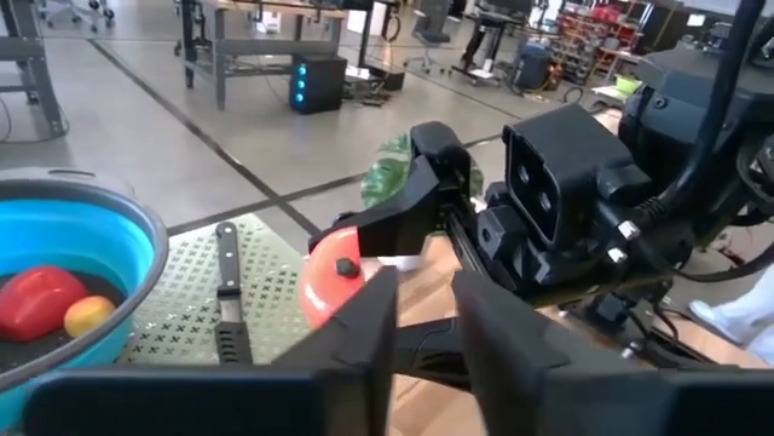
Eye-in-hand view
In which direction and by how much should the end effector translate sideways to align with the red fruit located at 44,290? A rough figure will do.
left: 27cm
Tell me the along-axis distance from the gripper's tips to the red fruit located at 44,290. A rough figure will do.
15cm
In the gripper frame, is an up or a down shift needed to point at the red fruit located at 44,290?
down
